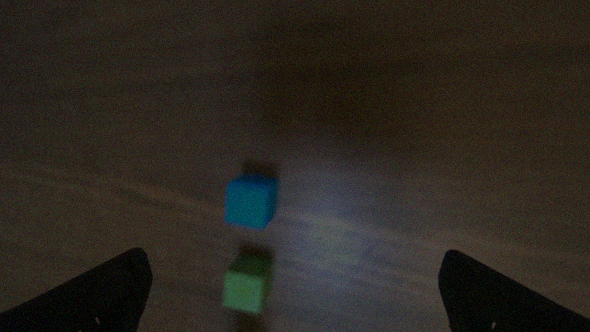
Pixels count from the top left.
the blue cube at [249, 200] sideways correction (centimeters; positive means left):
+2.9
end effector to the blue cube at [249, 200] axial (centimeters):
8.0
